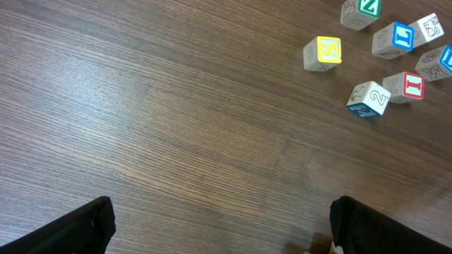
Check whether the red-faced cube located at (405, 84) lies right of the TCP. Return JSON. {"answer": true}
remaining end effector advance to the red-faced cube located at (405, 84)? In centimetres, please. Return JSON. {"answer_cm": 19.6}
